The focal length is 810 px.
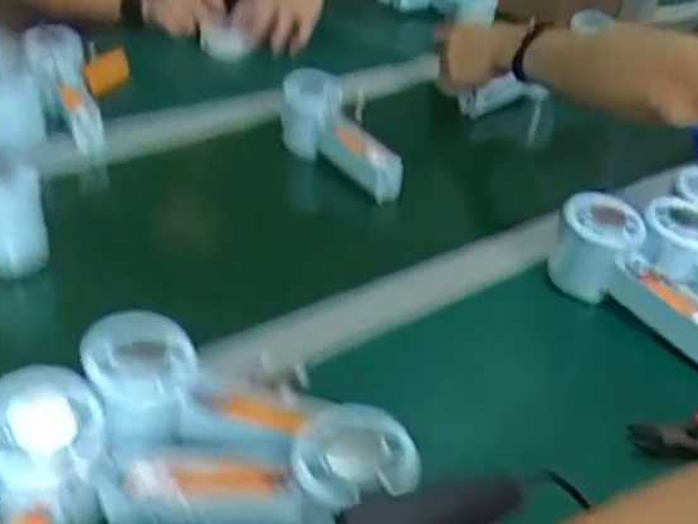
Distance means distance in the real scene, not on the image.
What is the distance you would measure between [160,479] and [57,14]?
0.954 metres

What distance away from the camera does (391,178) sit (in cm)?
66.6

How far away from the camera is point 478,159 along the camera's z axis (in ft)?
3.430

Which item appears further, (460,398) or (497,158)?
(497,158)

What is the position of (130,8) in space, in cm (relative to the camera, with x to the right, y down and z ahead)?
(-27.6, -32.0, 101.5)

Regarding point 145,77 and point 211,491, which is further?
point 145,77

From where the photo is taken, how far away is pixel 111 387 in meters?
0.404

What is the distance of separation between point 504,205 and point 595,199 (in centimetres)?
60.4

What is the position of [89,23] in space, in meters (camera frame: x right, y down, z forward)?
(-0.360, -0.332, 1.118)

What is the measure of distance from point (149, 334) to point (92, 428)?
0.202ft

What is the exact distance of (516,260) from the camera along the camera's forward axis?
651mm

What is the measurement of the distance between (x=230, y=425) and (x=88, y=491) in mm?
78

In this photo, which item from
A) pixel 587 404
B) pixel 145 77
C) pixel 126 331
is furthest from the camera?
pixel 145 77

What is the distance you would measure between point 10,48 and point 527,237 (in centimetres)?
49.6

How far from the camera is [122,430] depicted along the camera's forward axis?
1.314 feet

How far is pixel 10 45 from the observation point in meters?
0.742

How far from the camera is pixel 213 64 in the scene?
3.389 ft

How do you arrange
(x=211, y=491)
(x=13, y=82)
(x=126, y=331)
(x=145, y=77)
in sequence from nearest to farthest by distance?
(x=211, y=491) → (x=126, y=331) → (x=13, y=82) → (x=145, y=77)

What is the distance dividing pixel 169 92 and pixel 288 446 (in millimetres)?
883

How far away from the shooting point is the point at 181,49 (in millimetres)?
1024

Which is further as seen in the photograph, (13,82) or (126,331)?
(13,82)

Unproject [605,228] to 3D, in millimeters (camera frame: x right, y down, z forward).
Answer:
(182, -24, 575)

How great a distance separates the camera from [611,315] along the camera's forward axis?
57.6cm
